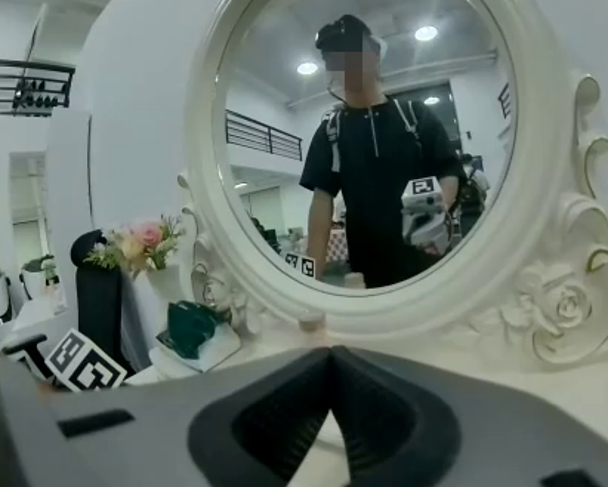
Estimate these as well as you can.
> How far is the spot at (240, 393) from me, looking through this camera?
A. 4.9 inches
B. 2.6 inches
B
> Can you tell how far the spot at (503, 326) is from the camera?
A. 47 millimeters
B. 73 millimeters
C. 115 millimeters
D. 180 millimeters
D
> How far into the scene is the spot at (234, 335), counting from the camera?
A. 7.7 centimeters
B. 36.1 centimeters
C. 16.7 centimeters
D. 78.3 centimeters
B
